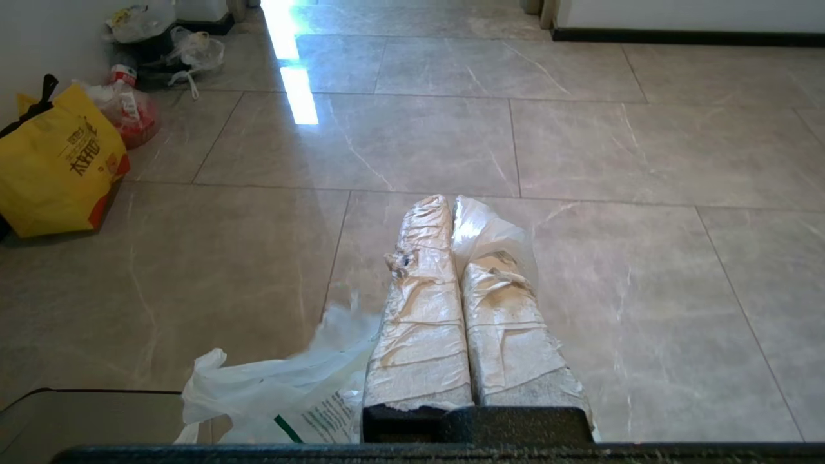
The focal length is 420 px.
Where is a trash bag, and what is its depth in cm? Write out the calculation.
Location: (64, 160)
Opposite edges: (64, 91), (64, 231)
Span in pixels = 231 - 91 = 140 px
True span: about 31.5 cm
Distance from the camera = focal length * true span / span in pixels = 420 * 31.5 / 140 = 94.5 cm
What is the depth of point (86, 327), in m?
0.822
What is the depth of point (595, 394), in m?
0.730
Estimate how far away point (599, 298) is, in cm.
85.2
